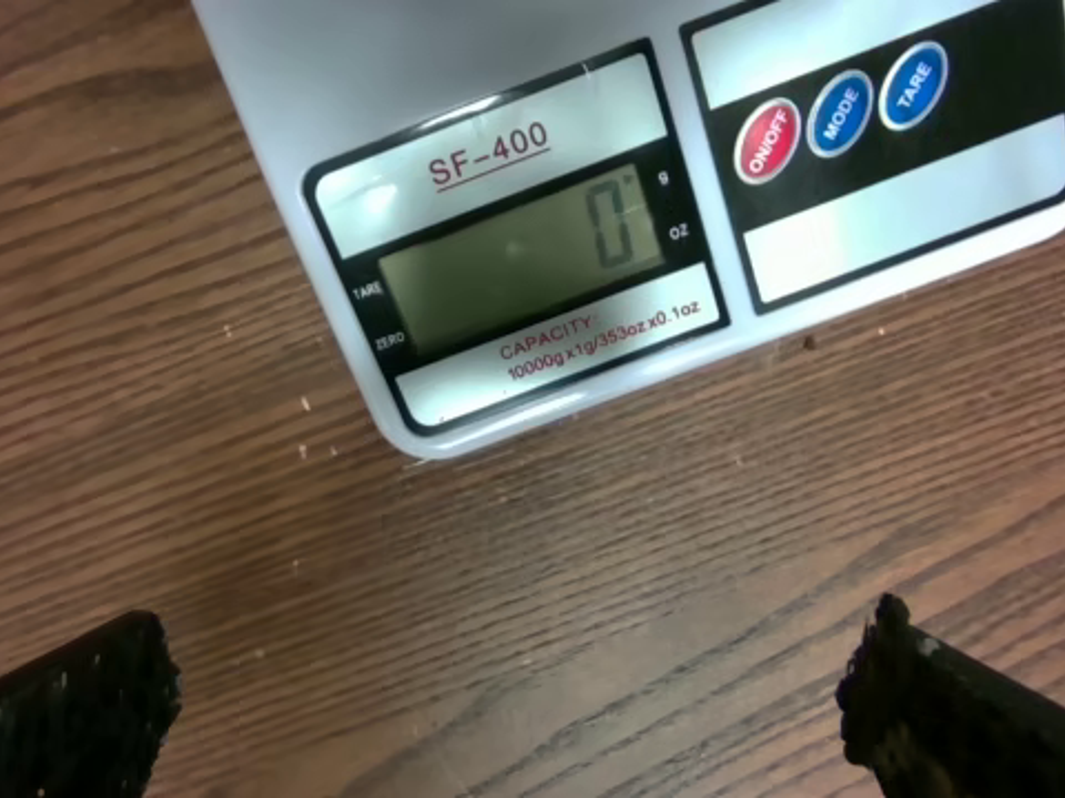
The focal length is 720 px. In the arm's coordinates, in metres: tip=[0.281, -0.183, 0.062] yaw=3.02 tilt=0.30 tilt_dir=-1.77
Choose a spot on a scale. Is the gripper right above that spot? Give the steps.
Scale: pixel (604, 187)
Spot straight below the gripper: (515, 500)
Offset right in the image ≈ 0.016 m
Offset up in the image ≈ 0.066 m
Image right, in the arm's axes = (cos(yaw), sin(yaw)) = (cos(3.02), sin(3.02)) = (-0.993, 0.121)
Image up, in the arm's axes = (-sin(yaw), cos(yaw)) = (-0.121, -0.993)
Move = offset right × image right + offset up × image up = 0.016 × (-0.993, 0.121) + 0.066 × (-0.121, -0.993) = (-0.024, -0.064) m
New position = tip + move = (0.281, -0.183) + (-0.024, -0.064) = (0.257, -0.247) m
Length of the move = √((-0.024)² + (-0.064)²) = 0.068 m
Lined up (within 0.02 m)? 0.068 ≥ 0.02, so no
